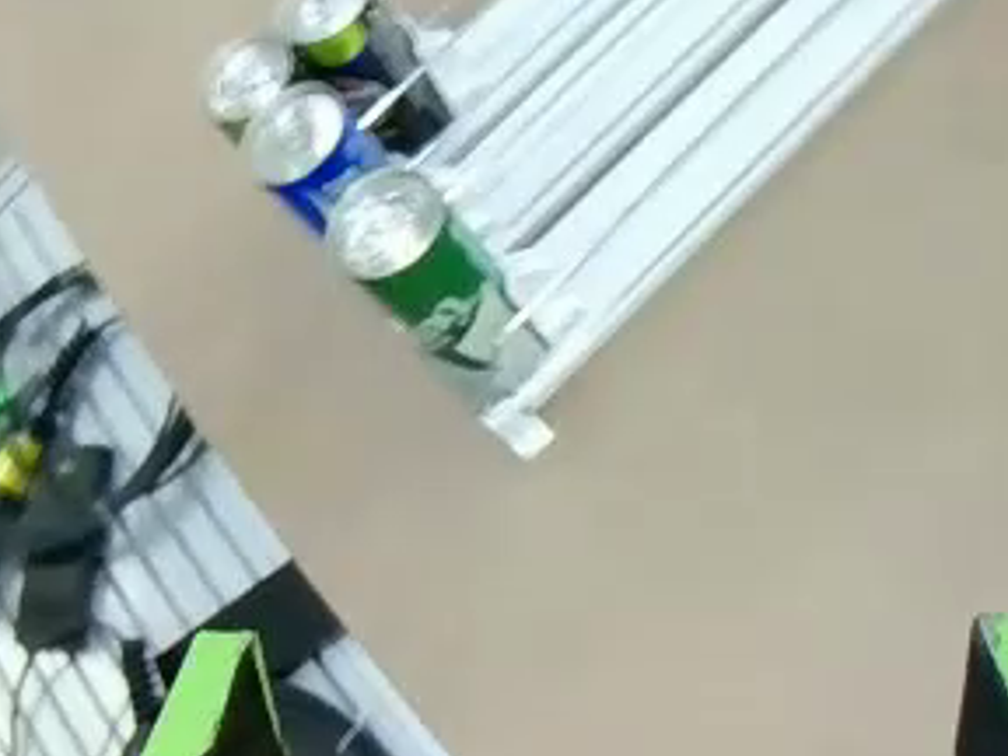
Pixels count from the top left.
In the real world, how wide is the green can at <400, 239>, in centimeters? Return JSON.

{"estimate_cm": 4}

